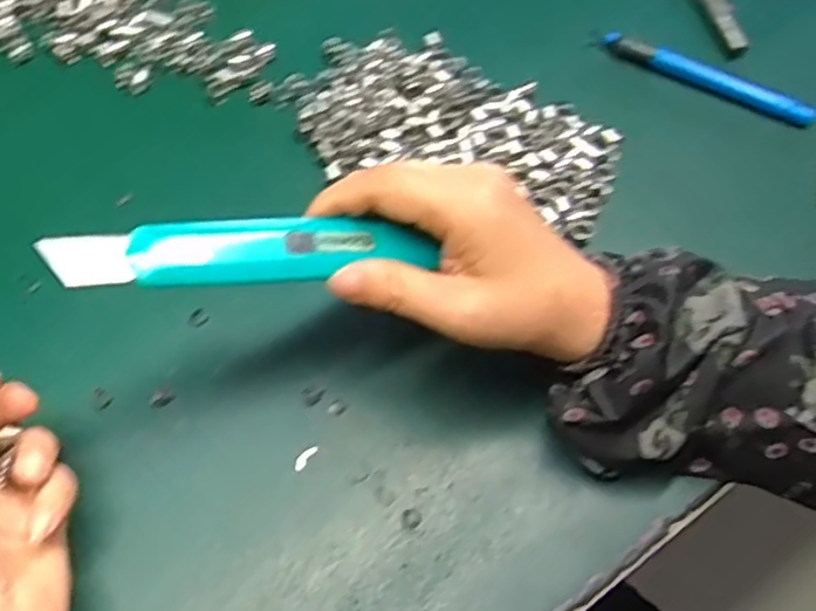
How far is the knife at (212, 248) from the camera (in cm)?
30.0
